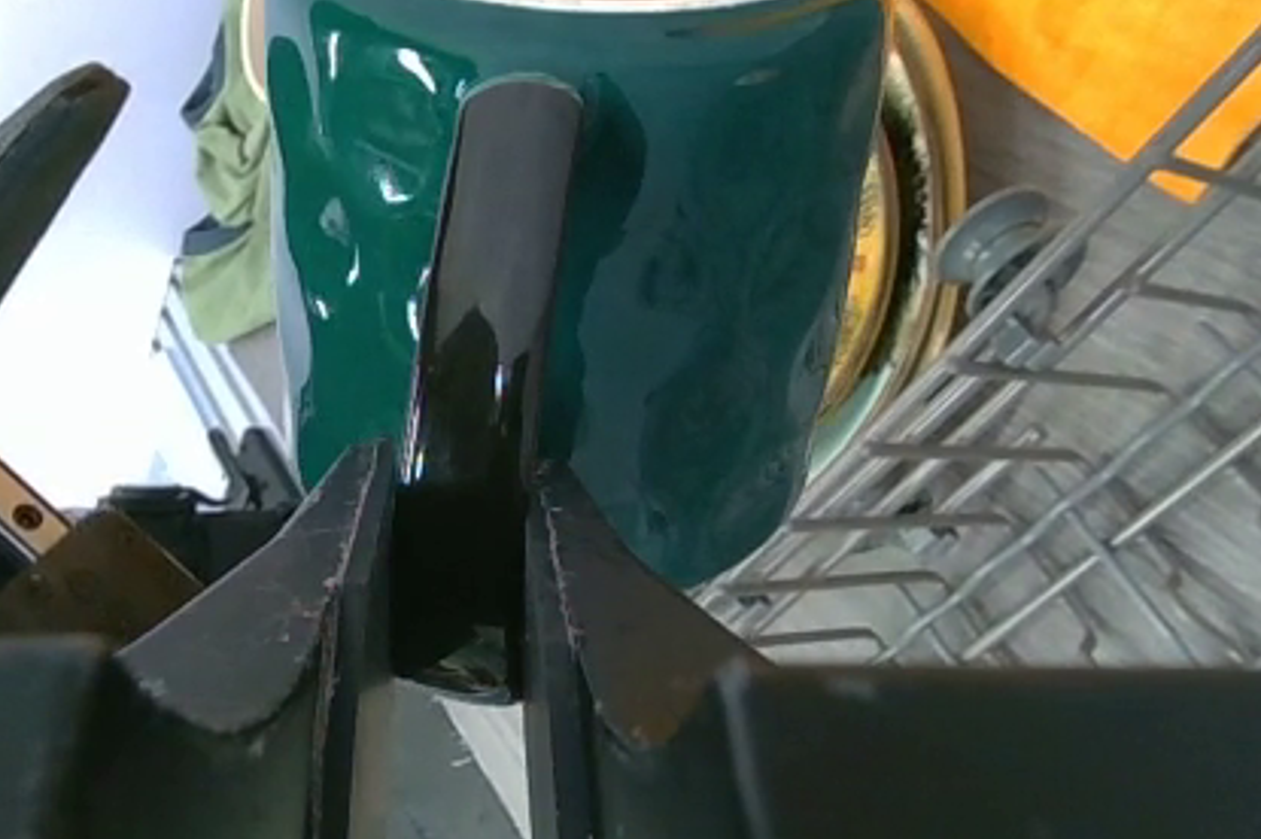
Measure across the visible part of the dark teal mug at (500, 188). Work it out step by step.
Real span ≈ 7.5 cm
Edge pixels: (278, 149), (850, 252)
Apparent span = √((850 − 278)² + (252 − 149)²) = 581 px
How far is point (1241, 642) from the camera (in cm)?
29.1
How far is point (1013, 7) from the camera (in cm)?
34.8
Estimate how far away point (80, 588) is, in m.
0.224
